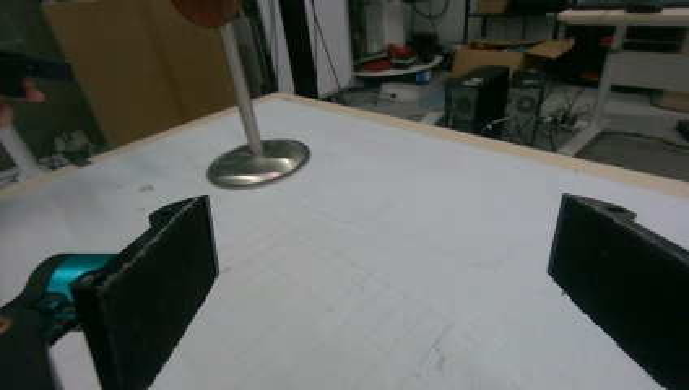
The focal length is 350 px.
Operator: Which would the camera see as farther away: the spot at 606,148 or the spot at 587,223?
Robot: The spot at 606,148
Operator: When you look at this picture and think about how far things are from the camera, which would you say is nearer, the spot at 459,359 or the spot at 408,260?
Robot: The spot at 459,359
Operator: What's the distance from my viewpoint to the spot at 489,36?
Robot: 309.4 cm
